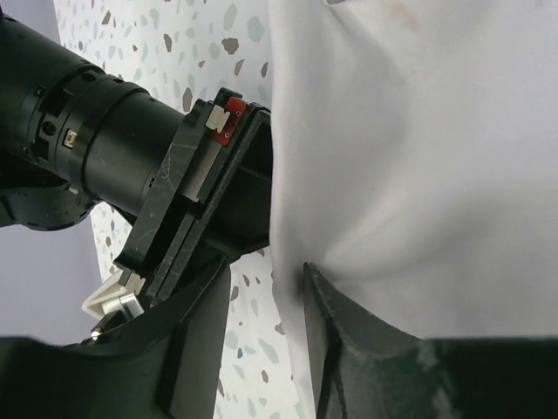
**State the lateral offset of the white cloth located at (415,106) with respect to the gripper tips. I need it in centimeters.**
6.9 cm to the right

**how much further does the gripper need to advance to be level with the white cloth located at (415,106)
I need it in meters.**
0.058 m

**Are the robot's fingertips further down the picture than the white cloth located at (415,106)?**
yes

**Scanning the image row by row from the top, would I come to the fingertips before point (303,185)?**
no

